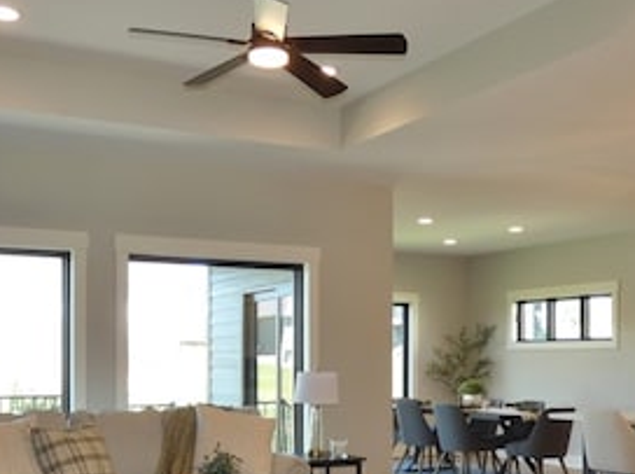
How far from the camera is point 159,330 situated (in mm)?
7154

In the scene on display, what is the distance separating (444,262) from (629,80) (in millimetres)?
8028

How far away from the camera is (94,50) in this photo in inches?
219

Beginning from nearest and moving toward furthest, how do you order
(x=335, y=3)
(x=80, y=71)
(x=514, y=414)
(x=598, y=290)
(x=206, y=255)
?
(x=335, y=3) → (x=80, y=71) → (x=206, y=255) → (x=514, y=414) → (x=598, y=290)

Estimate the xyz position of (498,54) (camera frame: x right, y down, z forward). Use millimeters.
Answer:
(983, -968, 5143)

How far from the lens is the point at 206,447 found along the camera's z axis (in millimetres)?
5925

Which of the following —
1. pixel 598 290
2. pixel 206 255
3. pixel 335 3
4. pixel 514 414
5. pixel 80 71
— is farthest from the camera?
pixel 598 290

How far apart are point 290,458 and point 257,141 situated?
219 centimetres

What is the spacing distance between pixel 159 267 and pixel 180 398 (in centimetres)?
105

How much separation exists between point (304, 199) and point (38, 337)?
237cm

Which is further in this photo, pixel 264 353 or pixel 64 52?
pixel 264 353

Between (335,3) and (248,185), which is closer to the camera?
(335,3)

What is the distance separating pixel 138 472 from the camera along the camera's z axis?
5909 mm

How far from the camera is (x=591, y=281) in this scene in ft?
36.4

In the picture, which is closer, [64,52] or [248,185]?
[64,52]

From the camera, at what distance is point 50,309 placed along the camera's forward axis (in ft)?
22.0

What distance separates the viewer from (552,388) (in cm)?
1163

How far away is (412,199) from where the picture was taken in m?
8.63

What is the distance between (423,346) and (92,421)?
24.0ft

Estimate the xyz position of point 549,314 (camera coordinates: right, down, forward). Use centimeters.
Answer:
(300, 101, 1179)

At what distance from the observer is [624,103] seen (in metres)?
5.46

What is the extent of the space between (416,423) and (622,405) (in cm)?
260

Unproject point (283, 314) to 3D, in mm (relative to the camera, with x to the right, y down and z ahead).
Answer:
(-283, 658, 7700)
